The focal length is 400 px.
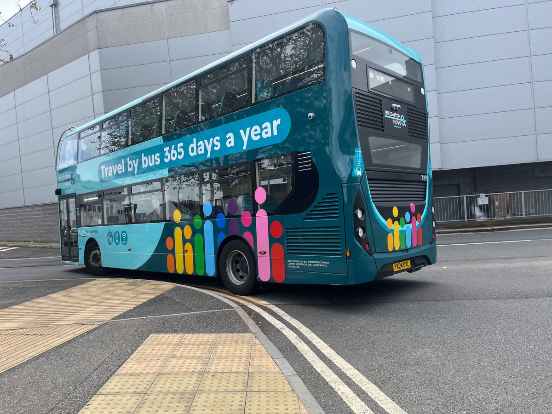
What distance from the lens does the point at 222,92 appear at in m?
7.32

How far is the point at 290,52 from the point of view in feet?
20.2

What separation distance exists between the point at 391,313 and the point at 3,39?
11.4 m

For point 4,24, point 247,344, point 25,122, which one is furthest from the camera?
point 4,24

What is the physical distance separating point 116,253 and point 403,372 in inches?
338

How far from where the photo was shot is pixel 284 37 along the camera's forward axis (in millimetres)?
6258

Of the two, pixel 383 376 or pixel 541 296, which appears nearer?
pixel 383 376

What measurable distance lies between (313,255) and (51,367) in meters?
3.44

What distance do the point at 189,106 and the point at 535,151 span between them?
1847cm

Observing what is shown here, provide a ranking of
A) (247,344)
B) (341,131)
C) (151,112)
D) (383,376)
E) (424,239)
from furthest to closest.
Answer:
1. (151,112)
2. (424,239)
3. (341,131)
4. (247,344)
5. (383,376)

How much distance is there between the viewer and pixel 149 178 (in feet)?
29.7

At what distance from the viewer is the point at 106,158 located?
10.4 metres

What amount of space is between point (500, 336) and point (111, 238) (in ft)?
30.1

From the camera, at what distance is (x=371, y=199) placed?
566 centimetres

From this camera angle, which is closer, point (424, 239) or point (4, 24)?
point (424, 239)

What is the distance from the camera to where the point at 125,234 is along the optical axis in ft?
32.8

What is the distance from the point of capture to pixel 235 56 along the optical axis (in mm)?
7094

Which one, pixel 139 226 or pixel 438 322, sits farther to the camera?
pixel 139 226

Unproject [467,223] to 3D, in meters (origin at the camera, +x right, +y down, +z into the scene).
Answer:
(8.82, 0.75, 18.55)

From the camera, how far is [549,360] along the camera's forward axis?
3.61 m

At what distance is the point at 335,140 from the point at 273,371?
318 centimetres

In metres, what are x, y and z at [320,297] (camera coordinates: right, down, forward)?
(0.74, 1.49, 6.62)

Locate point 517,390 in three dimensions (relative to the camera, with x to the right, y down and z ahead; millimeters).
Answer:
(1855, 1407, 3092)
